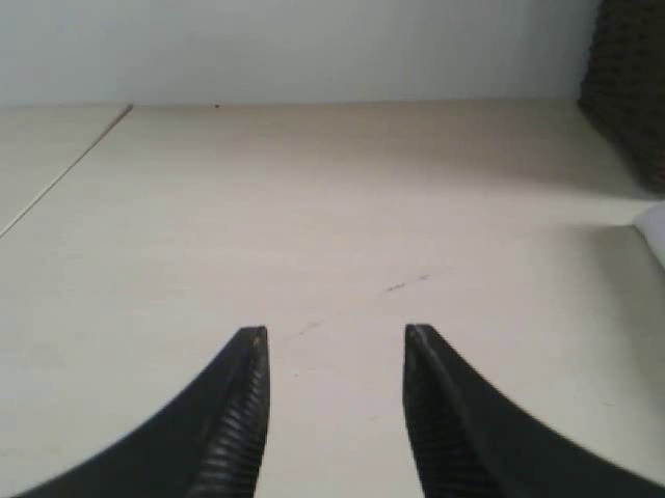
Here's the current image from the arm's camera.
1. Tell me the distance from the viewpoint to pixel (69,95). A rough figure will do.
0.71 m
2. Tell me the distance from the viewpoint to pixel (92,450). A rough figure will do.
0.29 m
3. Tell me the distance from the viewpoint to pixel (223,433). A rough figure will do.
0.08 m
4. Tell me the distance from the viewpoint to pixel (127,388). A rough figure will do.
0.32 m
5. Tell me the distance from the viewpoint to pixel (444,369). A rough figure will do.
0.09 m
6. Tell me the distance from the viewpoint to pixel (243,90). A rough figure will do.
0.68 m
